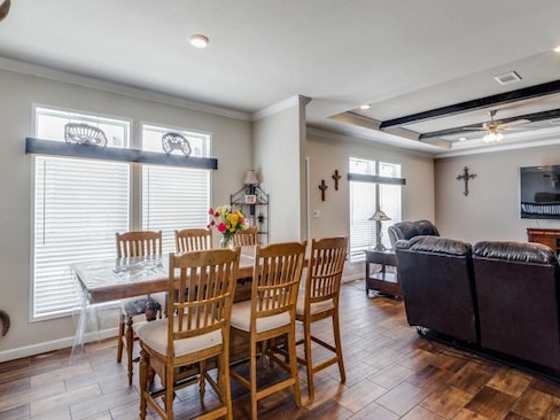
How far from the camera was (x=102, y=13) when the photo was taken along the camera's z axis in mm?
2240

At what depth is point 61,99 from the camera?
10.3 ft

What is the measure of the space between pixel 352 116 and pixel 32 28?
4.08 meters

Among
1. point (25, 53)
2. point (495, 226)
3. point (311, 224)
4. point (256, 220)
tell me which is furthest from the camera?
point (495, 226)

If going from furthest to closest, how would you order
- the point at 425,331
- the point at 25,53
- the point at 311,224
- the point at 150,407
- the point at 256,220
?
the point at 311,224
the point at 256,220
the point at 425,331
the point at 25,53
the point at 150,407

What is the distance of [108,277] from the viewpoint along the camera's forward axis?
2.16 metres

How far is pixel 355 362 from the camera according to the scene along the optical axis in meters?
2.87

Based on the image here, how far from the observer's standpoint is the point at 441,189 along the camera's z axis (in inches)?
313

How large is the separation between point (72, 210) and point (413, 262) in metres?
3.40

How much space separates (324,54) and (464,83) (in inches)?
78.5

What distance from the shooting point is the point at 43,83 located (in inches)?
120

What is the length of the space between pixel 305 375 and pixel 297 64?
9.00ft

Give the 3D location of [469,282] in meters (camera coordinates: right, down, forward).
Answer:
(1.63, 0.63, 2.87)

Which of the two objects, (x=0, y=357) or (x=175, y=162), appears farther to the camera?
(x=175, y=162)

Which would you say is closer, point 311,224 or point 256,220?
point 256,220

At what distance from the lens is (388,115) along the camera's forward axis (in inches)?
206

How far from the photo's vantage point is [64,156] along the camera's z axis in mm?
3100

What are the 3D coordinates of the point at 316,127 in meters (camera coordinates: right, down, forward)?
(0.58, -1.34, 5.37)

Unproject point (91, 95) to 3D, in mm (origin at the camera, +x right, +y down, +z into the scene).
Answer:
(-1950, -1175, 3311)

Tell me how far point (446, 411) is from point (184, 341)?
177 centimetres

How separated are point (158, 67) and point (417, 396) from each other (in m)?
3.50

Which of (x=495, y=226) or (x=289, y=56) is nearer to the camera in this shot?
(x=289, y=56)

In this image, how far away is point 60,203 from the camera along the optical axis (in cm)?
314
